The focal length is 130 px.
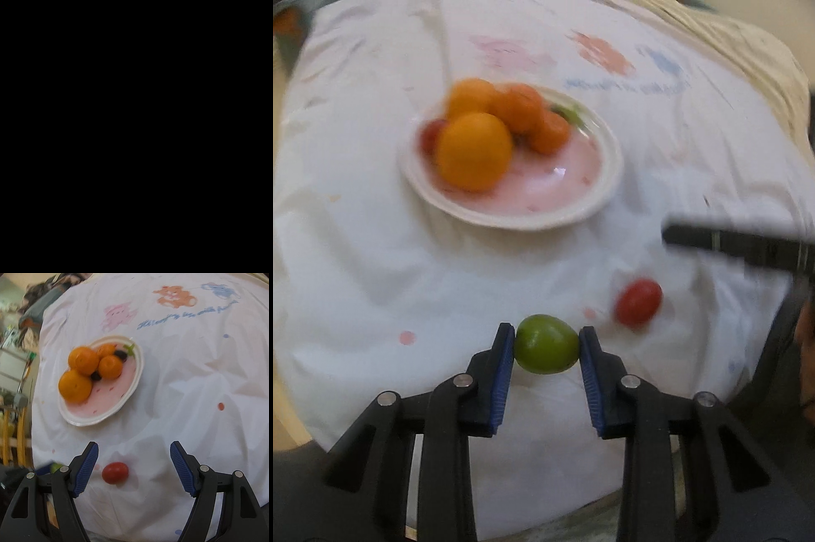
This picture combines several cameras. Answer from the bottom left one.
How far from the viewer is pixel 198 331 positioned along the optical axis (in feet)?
0.598

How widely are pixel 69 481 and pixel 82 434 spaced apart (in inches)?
6.24

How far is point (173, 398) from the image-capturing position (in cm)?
16.8

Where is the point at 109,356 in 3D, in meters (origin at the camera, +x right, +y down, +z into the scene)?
(-0.043, -0.089, 0.207)

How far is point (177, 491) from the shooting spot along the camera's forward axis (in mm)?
125

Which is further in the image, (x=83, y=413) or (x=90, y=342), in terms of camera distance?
(x=90, y=342)

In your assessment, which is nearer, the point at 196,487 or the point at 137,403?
the point at 196,487

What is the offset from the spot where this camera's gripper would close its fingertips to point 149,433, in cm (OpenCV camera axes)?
(1.9, -0.5, 3.7)

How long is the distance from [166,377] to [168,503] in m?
0.174

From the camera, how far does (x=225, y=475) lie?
0.208 feet

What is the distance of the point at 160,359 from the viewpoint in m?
0.192

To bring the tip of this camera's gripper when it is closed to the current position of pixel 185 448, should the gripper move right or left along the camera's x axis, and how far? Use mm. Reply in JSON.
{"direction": "right", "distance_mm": 59}

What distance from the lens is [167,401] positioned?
6.68 inches

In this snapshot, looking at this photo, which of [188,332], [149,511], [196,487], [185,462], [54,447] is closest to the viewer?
[196,487]

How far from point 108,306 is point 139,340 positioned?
24.2 centimetres

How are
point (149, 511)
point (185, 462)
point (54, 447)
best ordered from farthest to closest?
point (54, 447), point (149, 511), point (185, 462)

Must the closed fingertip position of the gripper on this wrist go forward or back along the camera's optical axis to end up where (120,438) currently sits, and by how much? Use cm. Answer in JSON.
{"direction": "forward", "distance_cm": 5.9}

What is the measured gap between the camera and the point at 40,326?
36.7 centimetres

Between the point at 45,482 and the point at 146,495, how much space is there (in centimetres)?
12.1

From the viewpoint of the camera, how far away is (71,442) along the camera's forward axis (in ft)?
0.715

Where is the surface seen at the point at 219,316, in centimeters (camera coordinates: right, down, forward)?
(17.5, -19.1, 16.9)

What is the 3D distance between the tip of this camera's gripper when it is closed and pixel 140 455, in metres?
0.037

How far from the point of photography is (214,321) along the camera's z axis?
0.564 ft

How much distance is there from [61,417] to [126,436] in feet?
0.521

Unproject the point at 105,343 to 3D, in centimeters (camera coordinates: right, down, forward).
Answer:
(-6.2, -13.9, 25.0)

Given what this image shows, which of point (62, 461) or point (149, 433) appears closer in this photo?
point (149, 433)

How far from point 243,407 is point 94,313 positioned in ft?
1.491
